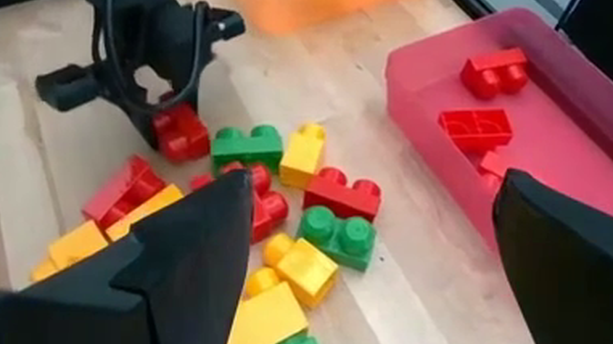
Prompt: Which side of the fingers is the yellow block seen at x=300, y=164 on, and how far over?
A. 4 centimeters to the left
B. 4 centimeters to the right
Response: A

